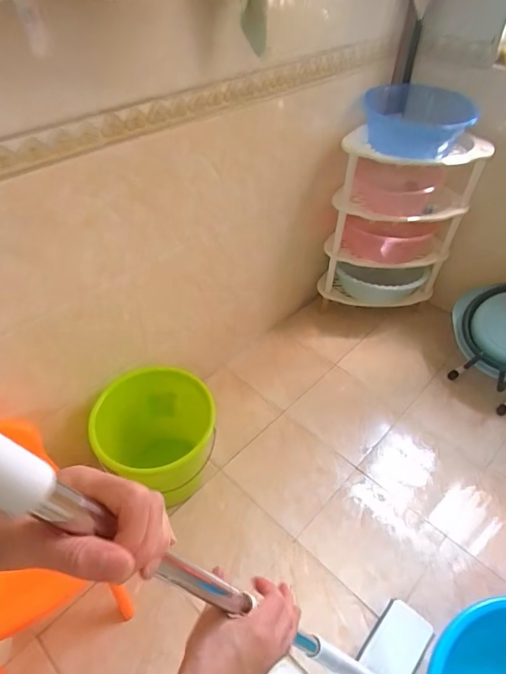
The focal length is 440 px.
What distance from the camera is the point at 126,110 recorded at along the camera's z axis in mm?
854

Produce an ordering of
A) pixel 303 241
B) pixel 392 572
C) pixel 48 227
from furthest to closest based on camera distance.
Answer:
pixel 303 241
pixel 392 572
pixel 48 227

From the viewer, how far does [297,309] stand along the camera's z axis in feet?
6.097

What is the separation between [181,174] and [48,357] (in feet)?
1.800

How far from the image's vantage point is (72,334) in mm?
1063

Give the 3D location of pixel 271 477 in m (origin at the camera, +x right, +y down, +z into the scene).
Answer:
(0.058, 0.432, 1.340)

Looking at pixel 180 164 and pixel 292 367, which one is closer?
pixel 180 164

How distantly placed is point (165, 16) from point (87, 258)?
47.1cm

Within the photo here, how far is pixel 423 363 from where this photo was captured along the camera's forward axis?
153.8 cm

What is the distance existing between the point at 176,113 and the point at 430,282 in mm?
1248

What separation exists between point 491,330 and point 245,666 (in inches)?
57.18

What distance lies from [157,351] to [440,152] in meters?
1.084

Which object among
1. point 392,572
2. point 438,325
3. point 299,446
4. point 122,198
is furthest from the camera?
point 438,325

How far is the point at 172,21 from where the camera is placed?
0.756 metres

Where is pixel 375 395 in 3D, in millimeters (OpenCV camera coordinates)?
(437, 211, 1558)

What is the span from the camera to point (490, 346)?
1.427 meters

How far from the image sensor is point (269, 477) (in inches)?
52.76

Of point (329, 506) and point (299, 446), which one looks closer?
point (329, 506)

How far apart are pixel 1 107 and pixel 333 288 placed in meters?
1.335

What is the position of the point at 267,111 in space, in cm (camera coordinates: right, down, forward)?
(4.0, -60.7, 117.4)

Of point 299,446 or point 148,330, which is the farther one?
point 299,446

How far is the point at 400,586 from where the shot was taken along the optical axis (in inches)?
44.55

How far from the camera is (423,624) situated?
101.1cm
